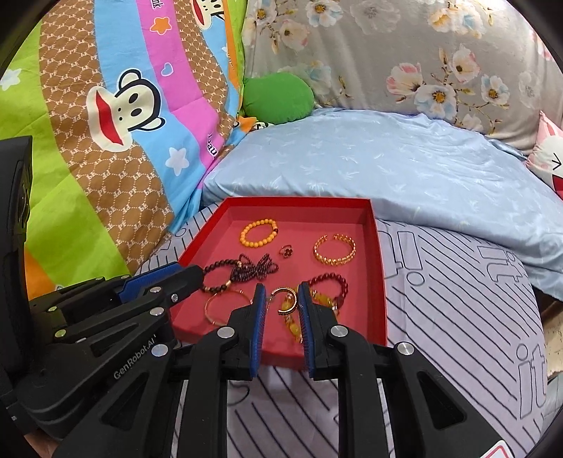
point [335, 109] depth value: 89.2 centimeters
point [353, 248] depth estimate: 28.5 centimeters
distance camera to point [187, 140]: 41.2 centimeters
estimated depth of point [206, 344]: 6.9 centimeters
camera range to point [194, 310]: 24.5 centimeters
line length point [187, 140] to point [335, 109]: 77.3 centimeters
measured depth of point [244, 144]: 63.0 centimeters
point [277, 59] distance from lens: 80.2 centimeters
